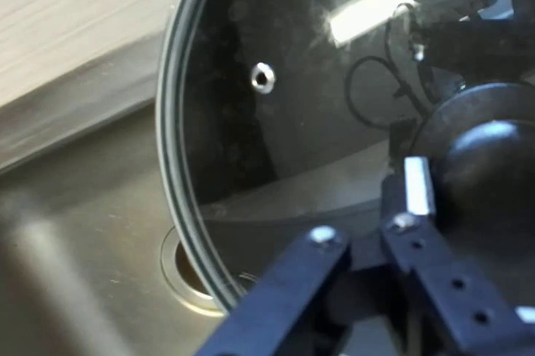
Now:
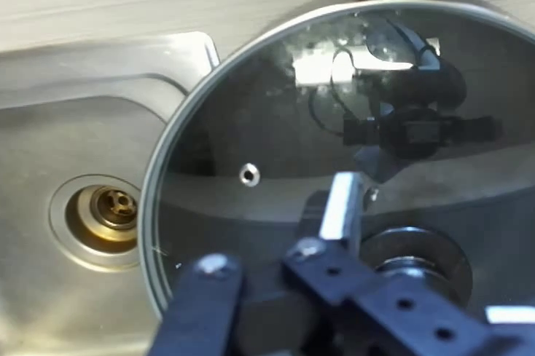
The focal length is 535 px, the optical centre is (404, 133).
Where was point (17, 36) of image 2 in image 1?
[60, 61]
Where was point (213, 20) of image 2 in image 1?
out of view
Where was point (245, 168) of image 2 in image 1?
[256, 89]
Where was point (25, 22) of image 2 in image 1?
[63, 45]
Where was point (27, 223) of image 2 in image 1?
[145, 280]
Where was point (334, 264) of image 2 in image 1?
on the gripper
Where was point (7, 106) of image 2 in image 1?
[69, 135]
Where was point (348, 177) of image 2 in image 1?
moved
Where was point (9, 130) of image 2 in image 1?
[110, 192]
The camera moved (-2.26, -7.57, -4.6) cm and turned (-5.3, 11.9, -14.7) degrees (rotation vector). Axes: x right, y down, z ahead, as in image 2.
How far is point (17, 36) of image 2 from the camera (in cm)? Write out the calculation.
Same point in image 1: (60, 61)
Lens distortion: small
With the camera's turn undone = (60, 61) rotated by (5.3, -11.9, 14.7) degrees = (-91, -127)
Parallax in y = -127 − 36 = -163 px
Pixels from centre = -127 − 133 = -260 px
Depth = (focal length × move down − pixels from centre × move ahead) ÷ parallax = (535 × (-7.57) − (-260) × (-4.6)) ÷ (-163) = (-4049.95 − 1196) ÷ (-163) = -5245.95 ÷ (-163) = 32.2 cm
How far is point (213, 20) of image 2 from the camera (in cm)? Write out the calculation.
Same point in image 1: out of view, so can't triangulate
Depth by eye ≈ 32.4 cm
